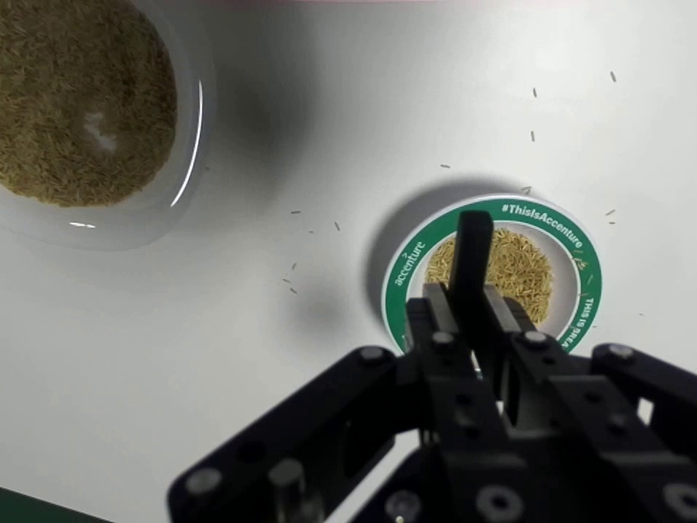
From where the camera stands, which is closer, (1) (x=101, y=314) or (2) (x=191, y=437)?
(1) (x=101, y=314)

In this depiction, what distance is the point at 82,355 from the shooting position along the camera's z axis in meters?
0.462

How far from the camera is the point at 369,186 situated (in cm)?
38.5

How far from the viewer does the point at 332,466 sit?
0.333 feet

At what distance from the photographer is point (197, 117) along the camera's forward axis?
356 mm

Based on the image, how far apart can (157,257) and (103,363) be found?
0.128m

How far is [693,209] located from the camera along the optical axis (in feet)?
1.258

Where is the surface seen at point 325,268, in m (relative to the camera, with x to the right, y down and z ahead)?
(-0.019, 0.006, 0.416)

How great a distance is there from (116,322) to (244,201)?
0.167 metres

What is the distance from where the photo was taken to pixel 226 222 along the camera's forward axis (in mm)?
402

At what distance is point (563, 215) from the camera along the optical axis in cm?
34.1

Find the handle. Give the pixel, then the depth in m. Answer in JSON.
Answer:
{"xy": [473, 250], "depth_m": 0.153}

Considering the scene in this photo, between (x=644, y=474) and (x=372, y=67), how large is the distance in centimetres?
32.3

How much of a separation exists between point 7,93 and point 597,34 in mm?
407

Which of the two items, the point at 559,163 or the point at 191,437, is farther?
the point at 191,437

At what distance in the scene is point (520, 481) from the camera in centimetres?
7.5

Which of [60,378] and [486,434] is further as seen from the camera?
[60,378]

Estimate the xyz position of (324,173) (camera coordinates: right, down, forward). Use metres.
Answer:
(-0.018, -0.068, 0.382)
